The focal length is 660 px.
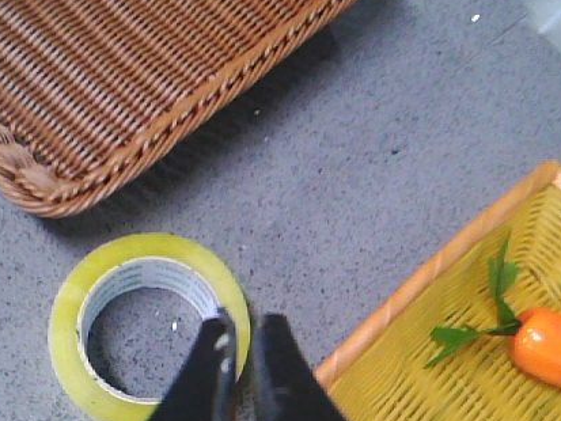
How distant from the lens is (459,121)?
1.728 feet

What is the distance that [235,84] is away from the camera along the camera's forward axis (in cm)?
41.7

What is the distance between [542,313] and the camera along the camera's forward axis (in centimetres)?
41.9

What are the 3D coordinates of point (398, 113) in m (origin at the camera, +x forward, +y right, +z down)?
(0.518, 0.091, -0.075)

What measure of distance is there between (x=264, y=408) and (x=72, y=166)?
0.373 meters

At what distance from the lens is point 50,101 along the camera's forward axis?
0.444 m

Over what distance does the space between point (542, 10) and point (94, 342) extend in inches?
17.84

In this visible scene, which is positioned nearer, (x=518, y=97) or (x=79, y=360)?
(x=79, y=360)

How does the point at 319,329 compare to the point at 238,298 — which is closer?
the point at 238,298

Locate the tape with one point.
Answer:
[90, 361]

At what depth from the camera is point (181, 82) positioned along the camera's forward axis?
18.59 inches

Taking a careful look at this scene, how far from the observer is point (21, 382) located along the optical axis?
0.385 metres

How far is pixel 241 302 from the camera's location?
1.257 ft

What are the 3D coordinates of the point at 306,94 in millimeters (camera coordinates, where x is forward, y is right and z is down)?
(508, 20, -89)

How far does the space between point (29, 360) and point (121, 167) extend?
12.8 centimetres

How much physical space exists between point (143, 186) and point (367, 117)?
0.180 meters

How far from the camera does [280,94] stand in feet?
1.648

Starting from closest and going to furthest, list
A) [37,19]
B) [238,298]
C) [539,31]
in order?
[238,298]
[37,19]
[539,31]
